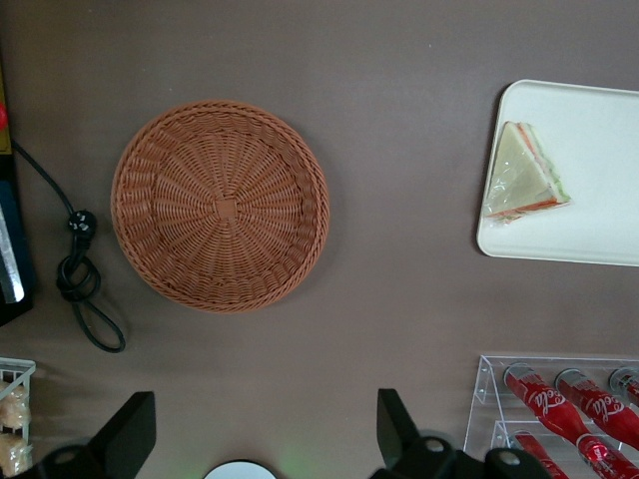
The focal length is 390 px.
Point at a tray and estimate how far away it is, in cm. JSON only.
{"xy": [599, 215], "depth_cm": 62.0}
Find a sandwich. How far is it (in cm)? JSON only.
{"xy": [524, 174], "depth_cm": 59.6}
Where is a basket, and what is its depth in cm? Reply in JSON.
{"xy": [221, 204], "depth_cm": 56.9}
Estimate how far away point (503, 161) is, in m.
0.590
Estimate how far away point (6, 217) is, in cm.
50.9
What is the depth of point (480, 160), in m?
0.590
